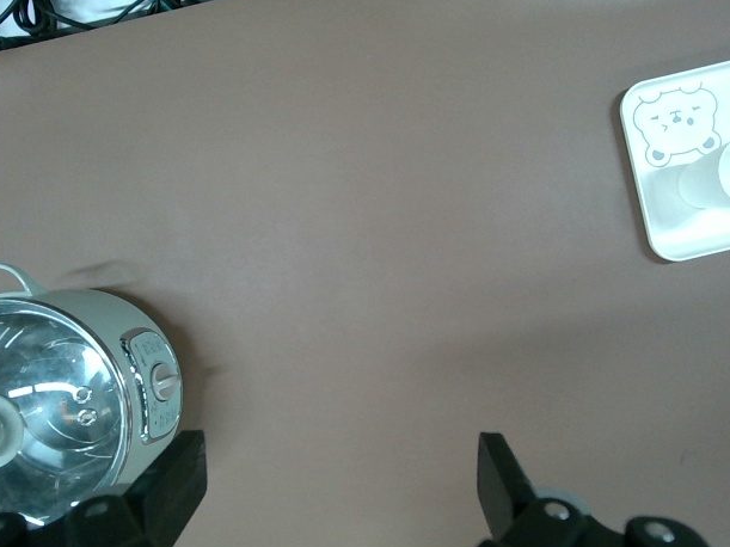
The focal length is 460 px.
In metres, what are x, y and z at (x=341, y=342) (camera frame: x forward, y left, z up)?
(0.571, 0.029, -0.085)

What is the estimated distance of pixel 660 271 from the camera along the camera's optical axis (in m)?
0.560

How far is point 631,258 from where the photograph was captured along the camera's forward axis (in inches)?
22.08

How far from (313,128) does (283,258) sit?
165mm

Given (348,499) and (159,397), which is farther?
(348,499)

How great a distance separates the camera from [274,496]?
22.53 inches

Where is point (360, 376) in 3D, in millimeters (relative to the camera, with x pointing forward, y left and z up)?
(570, 6, -128)

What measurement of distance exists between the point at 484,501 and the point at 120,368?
0.412m

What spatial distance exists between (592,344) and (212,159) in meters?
0.521

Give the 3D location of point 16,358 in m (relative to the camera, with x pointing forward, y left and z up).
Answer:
(0.501, 0.379, -0.093)

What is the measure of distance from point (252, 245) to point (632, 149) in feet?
1.573

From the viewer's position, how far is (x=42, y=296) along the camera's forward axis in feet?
1.547

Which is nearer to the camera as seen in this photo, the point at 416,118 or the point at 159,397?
the point at 159,397

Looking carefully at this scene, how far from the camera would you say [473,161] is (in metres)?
0.568

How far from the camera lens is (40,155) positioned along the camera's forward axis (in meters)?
0.584

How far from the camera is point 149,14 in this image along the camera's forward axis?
1.927ft

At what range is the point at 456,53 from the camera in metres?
0.569

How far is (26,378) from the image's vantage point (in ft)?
1.655

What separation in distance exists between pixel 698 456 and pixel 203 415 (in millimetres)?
614

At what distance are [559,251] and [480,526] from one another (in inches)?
13.91
